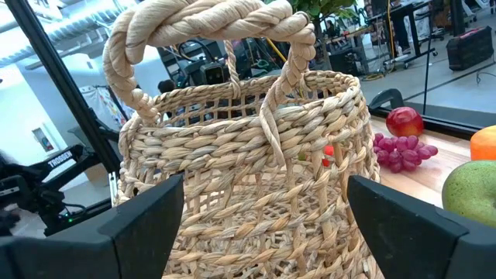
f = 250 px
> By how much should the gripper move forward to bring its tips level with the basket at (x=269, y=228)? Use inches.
1.0
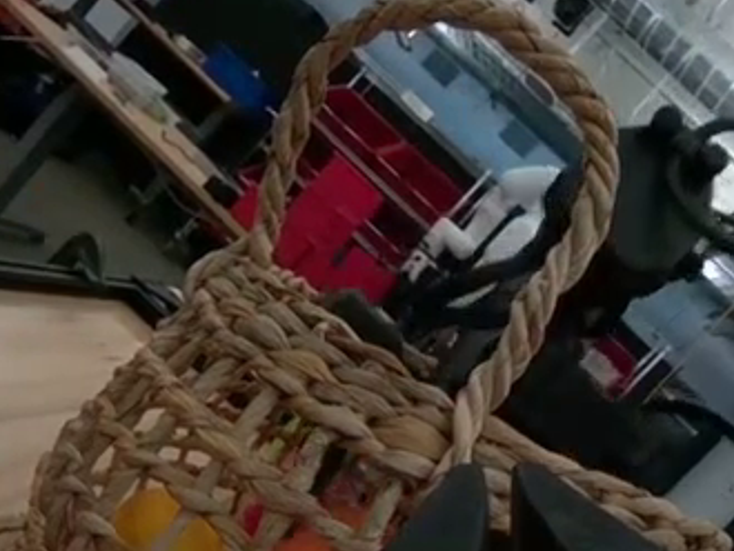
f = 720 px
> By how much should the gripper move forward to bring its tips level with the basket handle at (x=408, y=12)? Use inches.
5.5
